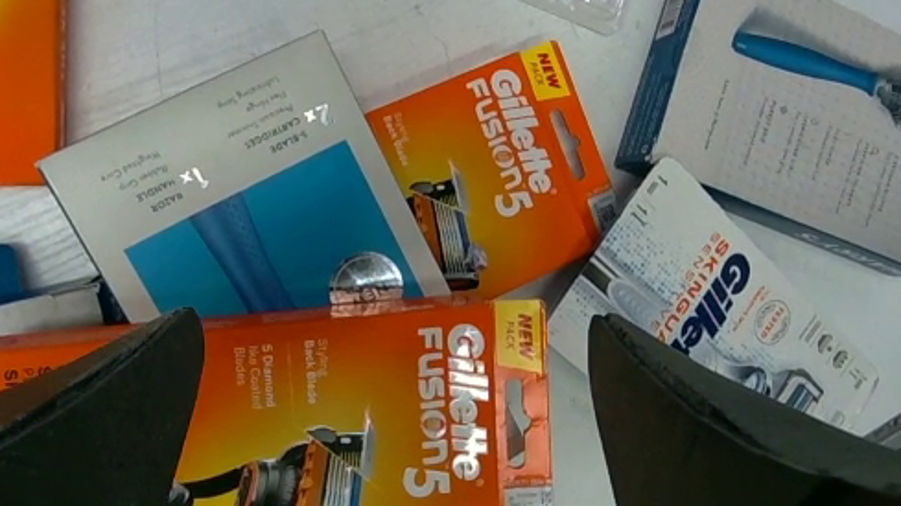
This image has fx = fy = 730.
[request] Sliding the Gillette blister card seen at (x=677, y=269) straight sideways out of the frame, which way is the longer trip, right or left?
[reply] Left.
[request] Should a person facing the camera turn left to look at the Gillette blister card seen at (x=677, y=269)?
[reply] Yes.
